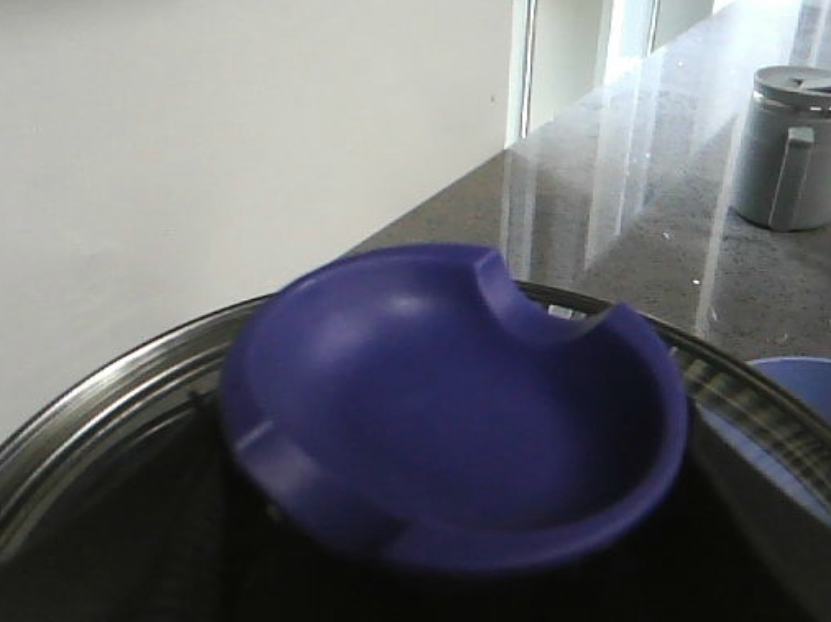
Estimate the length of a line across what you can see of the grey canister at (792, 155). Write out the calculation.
True size ≈ 14.0 cm
Edge pixels: (777, 230), (811, 68)
Apparent size = √((811 - 777)² + (230 - 68)²) = 166 px
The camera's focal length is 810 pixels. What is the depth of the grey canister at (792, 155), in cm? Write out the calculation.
Distance = focal length · true size / apparent size = 810 · 14.0 / 166 = 68.3 cm
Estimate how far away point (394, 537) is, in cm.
8.5
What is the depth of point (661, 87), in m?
1.009
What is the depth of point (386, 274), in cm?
12.3
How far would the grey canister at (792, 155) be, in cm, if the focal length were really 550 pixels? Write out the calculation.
Distance = focal length · true size / apparent size = 550 · 14.0 / 166 = 46.4 cm
